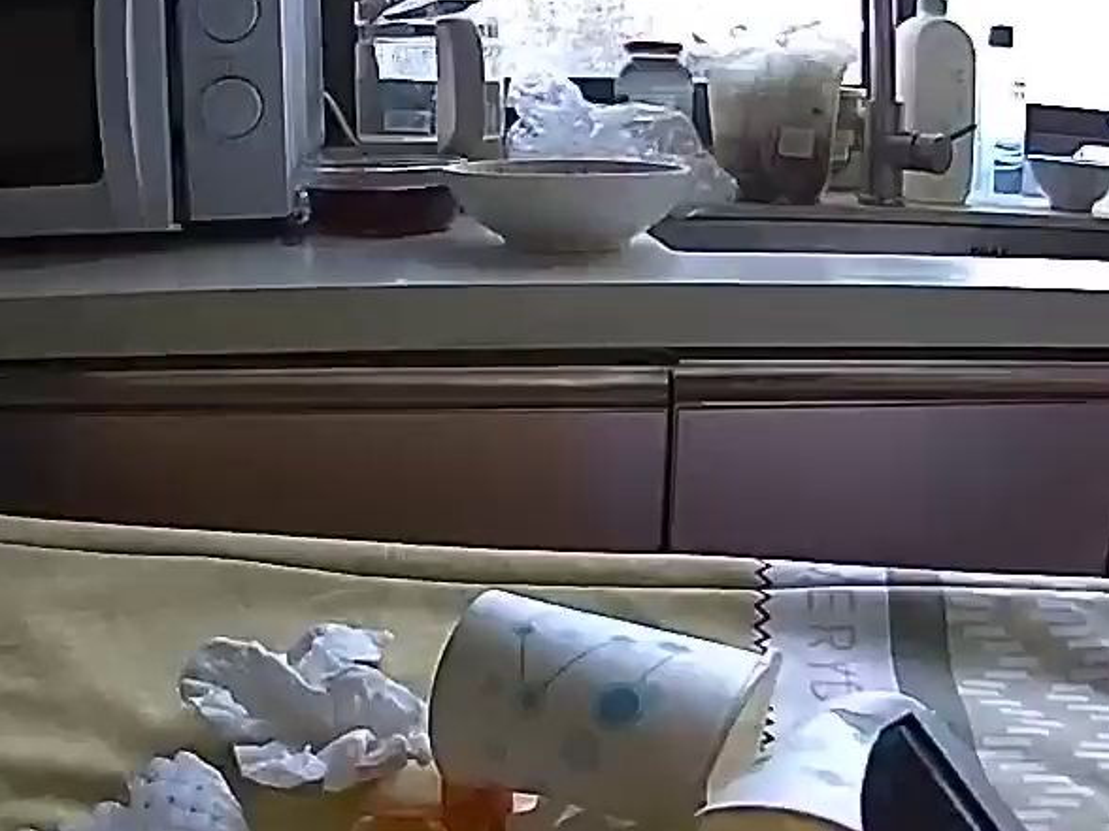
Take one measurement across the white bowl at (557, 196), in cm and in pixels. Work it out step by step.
Actual size ≈ 15.6 cm
Edge pixels: (459, 208), (674, 208)
Apparent size = 674 − 459 = 215 px
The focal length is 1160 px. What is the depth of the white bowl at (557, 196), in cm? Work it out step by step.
Distance = focal length × actual size / apparent size = 1160 × 15.6 / 215 = 84.2 cm
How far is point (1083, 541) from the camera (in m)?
0.708
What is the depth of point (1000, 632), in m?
0.389
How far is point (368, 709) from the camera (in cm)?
33.4
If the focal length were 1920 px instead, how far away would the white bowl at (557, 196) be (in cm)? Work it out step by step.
Distance = focal length × actual size / apparent size = 1920 × 15.6 / 215 = 139.3 cm
